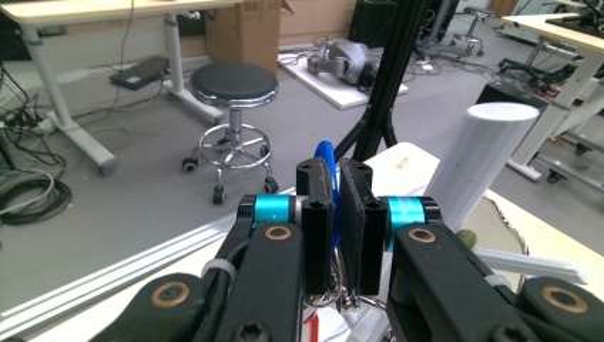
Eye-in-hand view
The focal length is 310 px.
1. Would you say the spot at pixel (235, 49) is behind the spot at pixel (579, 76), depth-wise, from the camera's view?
yes
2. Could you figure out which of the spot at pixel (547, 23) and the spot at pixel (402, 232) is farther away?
Of the pair the spot at pixel (547, 23) and the spot at pixel (402, 232), the one farther out is the spot at pixel (547, 23).
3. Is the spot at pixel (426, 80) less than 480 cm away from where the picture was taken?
yes
